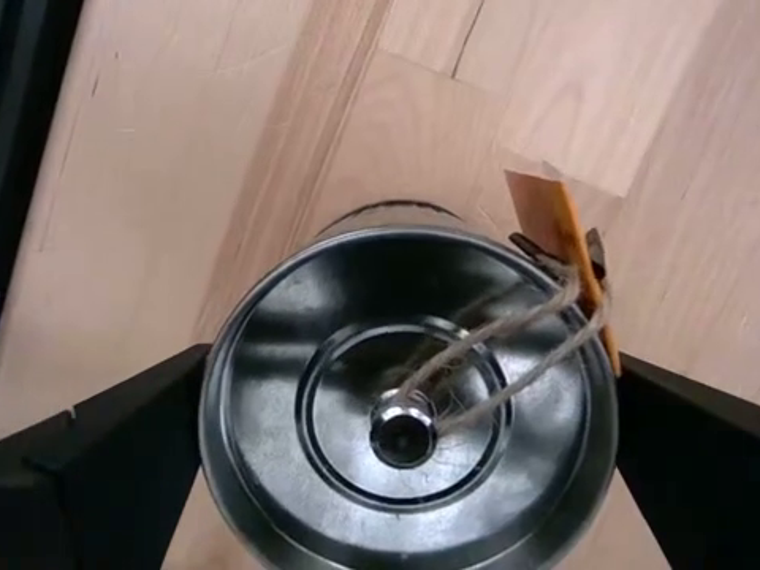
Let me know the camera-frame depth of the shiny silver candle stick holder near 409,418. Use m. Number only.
0.084
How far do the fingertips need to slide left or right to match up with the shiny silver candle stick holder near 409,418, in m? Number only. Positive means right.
-0.003
